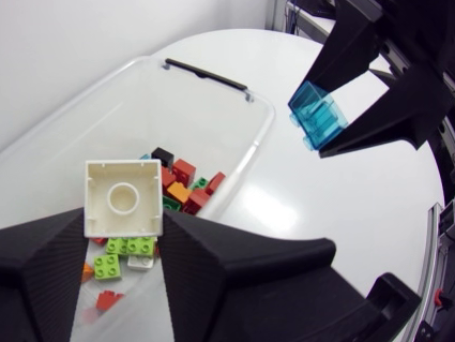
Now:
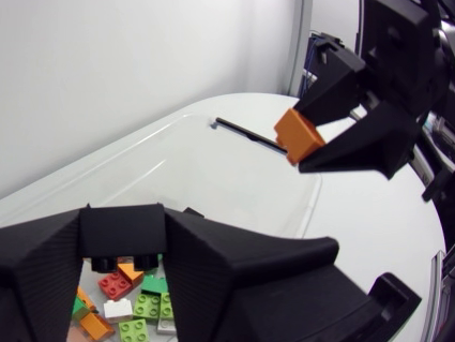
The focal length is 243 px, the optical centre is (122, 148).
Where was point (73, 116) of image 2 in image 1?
[46, 72]
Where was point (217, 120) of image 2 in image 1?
[167, 61]
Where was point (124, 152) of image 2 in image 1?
[74, 102]
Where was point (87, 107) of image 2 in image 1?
[59, 62]
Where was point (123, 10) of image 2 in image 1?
out of view
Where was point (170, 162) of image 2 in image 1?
[127, 105]
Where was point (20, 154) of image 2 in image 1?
[3, 116]
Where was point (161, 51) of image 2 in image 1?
out of view
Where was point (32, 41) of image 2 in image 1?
out of view
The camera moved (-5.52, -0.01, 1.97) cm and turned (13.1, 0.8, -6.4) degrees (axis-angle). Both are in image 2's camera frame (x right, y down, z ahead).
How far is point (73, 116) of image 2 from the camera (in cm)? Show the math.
Same point in image 1: (46, 72)
Lens distortion: too large to triangulate
Depth by eye ~ 48.8 cm
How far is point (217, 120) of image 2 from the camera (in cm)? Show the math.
Same point in image 1: (167, 61)
Lens distortion: too large to triangulate
Depth by eye ~ 27.0 cm
